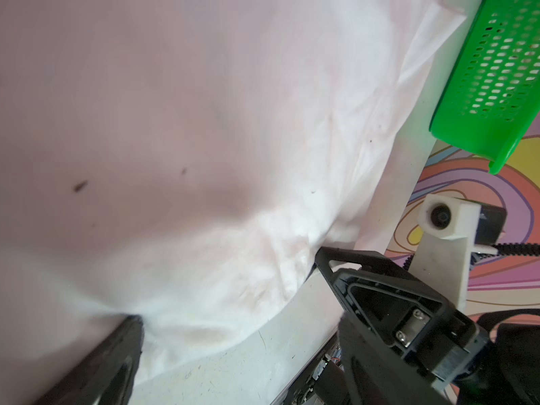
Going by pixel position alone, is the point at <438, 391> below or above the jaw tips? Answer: Below.
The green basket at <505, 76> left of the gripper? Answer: Nope.
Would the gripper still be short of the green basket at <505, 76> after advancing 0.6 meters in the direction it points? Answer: Nope.
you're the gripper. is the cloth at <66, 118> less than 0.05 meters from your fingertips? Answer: Nope.
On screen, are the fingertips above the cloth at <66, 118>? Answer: Nope.
